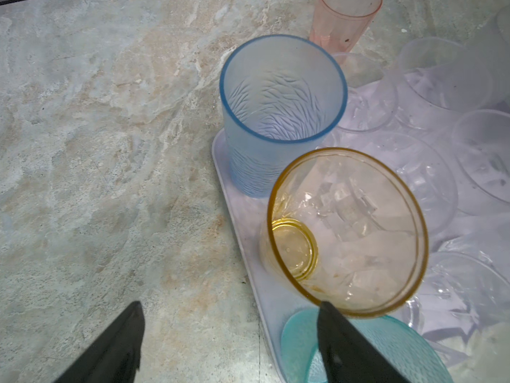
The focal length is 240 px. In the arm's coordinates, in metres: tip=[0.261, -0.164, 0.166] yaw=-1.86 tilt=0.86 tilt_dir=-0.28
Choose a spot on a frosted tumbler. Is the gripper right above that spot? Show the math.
Frosted tumbler: pixel (281, 84)
Where the gripper would land: (230, 294)
Error right in the picture ≈ 0.045 m
Error up in the picture ≈ 0.152 m
Picture right, in the arm's axes = (cos(yaw), sin(yaw)) = (cos(-1.86), sin(-1.86)) = (-0.285, -0.958)
Picture up, in the arm's axes = (-sin(yaw), cos(yaw)) = (0.958, -0.285)
Move = error right * picture right + error up * picture up = 0.045 * (-0.285, -0.958) + 0.152 * (0.958, -0.285) = (0.133, -0.086) m
Target = tip + move = (0.261, -0.164) + (0.133, -0.086) = (0.394, -0.250) m
Length of the move = sqrt(0.133^2 + (-0.086)^2) = 0.158 m
Lined up (within 0.02 m)? 0.158 >= 0.02, so no
